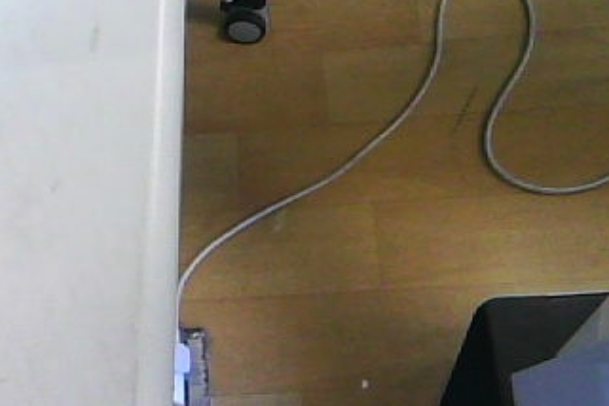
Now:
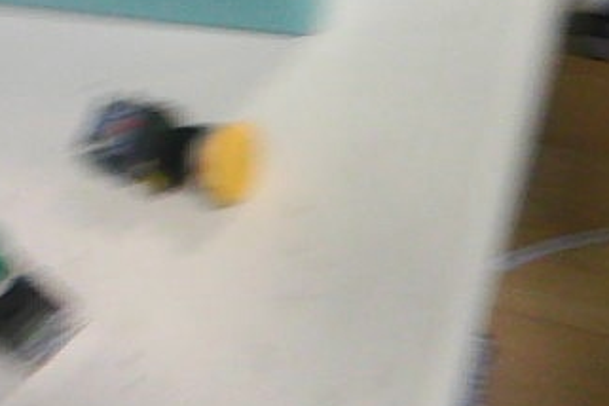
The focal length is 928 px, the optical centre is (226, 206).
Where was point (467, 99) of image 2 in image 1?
[112, 130]
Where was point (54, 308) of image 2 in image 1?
out of view
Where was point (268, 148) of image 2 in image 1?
out of view
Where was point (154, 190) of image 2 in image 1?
out of view
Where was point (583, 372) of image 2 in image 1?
[293, 335]
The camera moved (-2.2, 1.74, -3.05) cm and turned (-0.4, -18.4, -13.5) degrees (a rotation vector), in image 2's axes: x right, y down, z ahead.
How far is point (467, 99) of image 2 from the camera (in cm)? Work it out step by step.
Match in image 1: (112, 130)
Lens distortion: small
With the camera's turn undone = (112, 130) rotated by (0.4, 18.4, 13.5) degrees = (433, 133)
Shift in x = 433 - 467 = -34 px
Pixels from centre = 433 - 226 = 207 px
Depth = (focal length * move right - pixels from centre * move ahead) / shift = (928 * (-2.2) - 207 * (-3.05)) / (-34) = (-2041.6 - (-631.35)) / (-34) = -1410.25 / (-34) = 41.5 cm
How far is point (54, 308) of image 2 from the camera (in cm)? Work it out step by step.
Match in image 1: out of view, so can't triangulate
Depth ≈ 39.5 cm
